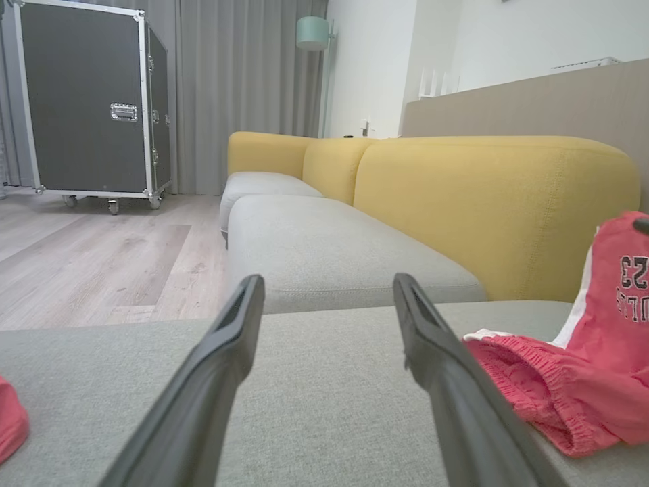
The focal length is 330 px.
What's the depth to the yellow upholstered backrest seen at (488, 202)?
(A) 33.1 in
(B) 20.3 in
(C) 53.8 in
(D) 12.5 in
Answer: A
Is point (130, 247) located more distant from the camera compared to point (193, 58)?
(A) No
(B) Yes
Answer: A
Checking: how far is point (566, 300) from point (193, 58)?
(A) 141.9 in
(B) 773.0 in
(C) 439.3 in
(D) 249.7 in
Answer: A
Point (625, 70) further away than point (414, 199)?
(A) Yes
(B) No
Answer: B
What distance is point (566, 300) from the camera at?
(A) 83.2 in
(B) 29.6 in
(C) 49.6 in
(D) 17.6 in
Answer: B
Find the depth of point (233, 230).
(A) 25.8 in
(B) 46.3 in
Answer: B
